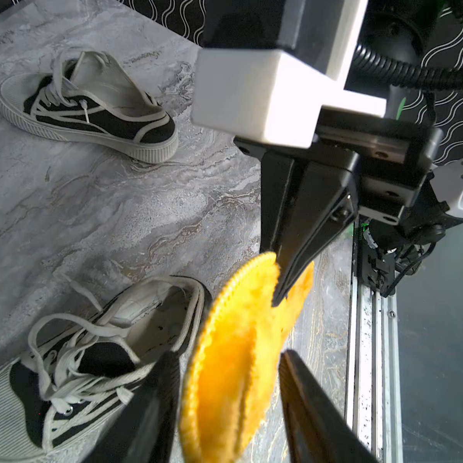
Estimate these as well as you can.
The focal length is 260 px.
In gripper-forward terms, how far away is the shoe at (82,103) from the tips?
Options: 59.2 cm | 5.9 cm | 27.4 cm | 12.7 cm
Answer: 27.4 cm
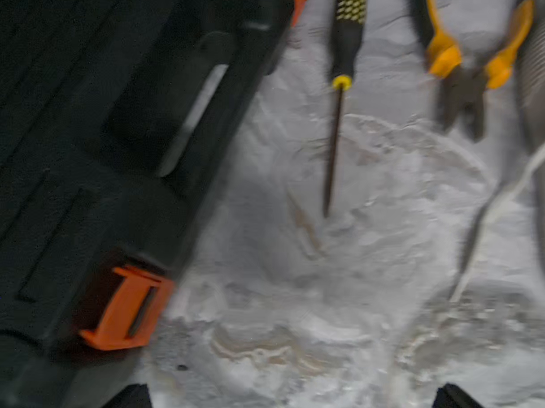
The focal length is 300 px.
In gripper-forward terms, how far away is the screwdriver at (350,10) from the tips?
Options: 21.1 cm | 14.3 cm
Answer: 21.1 cm
